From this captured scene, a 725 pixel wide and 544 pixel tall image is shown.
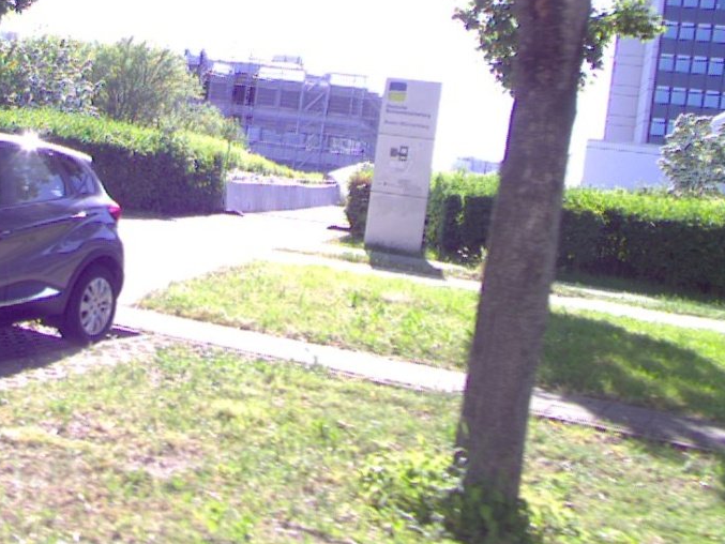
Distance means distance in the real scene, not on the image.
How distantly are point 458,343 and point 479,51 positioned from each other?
288 inches

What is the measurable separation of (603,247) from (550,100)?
20.6 m

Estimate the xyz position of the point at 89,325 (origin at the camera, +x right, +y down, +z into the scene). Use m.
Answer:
(-2.14, 0.41, 8.10)

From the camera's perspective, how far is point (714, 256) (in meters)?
20.3

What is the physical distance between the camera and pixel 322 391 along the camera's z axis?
23.9ft

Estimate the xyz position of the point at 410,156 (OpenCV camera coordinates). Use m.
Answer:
(0.88, -2.17, 21.09)

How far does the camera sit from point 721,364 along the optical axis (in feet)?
38.4

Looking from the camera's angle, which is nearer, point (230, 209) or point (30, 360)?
point (30, 360)

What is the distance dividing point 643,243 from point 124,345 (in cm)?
1448

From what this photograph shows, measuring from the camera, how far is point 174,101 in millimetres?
52936

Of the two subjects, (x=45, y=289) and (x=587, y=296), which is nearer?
(x=45, y=289)

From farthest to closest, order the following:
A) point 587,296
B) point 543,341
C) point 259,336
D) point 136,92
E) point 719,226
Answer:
point 136,92
point 719,226
point 587,296
point 259,336
point 543,341

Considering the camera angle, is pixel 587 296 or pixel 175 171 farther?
pixel 175 171

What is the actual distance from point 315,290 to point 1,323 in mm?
5503

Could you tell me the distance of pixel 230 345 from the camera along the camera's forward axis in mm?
8570

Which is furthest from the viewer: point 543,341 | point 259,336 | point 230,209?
point 230,209

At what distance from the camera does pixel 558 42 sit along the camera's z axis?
5080 millimetres

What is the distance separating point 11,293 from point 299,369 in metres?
2.16

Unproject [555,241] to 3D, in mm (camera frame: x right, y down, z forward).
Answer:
(870, -143, 5210)

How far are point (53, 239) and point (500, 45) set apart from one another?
31.9 ft

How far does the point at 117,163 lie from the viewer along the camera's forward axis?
69.7 ft

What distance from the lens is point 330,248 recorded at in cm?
1942

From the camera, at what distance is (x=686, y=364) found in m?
10.9
